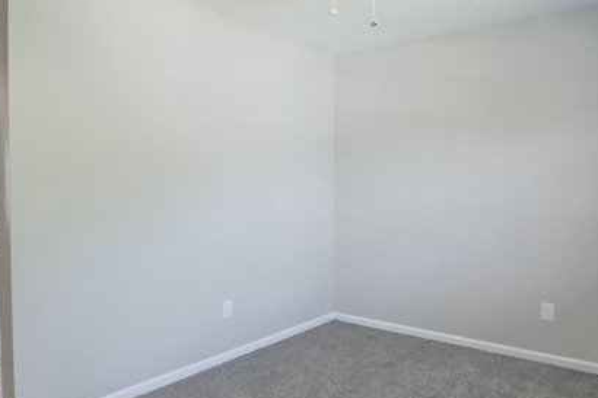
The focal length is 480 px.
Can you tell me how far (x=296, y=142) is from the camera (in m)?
3.86

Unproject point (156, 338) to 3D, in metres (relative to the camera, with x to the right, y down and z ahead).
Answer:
(-0.83, 0.81, 2.89)

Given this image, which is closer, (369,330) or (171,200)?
(171,200)

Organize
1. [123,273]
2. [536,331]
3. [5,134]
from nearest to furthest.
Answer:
[5,134] < [123,273] < [536,331]

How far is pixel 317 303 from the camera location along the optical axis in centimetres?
412

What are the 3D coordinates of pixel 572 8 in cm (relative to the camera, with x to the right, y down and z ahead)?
(176, -123, 296)

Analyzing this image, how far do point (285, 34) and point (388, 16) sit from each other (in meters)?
0.82

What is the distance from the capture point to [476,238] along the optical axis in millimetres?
3485

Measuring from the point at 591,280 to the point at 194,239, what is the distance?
2.52 m

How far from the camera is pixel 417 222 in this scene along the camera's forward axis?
3.76 meters

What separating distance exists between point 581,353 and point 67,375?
3.01 meters

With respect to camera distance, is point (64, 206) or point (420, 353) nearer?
point (64, 206)

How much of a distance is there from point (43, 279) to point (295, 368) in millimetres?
1632

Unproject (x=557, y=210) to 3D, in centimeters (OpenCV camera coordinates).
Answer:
(171, 7, 314)

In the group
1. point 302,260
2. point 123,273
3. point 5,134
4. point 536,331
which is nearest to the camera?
point 5,134

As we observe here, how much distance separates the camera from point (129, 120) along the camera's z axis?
2.67 meters

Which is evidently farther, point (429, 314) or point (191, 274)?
point (429, 314)

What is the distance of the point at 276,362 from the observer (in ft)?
10.8

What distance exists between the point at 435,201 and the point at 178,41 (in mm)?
2191

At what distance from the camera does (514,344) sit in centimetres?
336

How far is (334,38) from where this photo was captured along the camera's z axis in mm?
3640

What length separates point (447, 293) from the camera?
3.64 meters

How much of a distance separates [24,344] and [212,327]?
1174 mm
